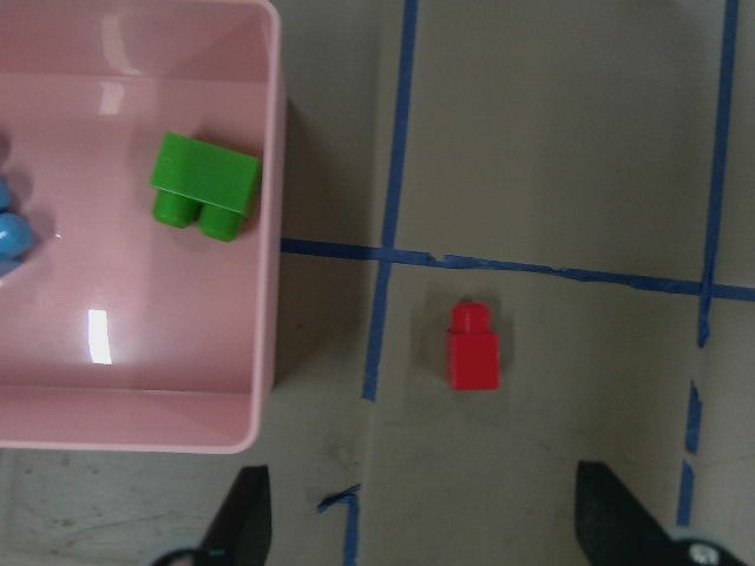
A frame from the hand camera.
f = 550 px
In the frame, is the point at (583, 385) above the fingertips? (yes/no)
yes
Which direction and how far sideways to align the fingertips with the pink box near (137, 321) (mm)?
left: 181 mm
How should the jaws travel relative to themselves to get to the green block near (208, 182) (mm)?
left: 122 mm / up: 100 mm / forward: 202 mm
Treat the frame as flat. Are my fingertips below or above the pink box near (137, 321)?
below
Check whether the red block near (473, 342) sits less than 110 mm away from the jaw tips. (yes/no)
no
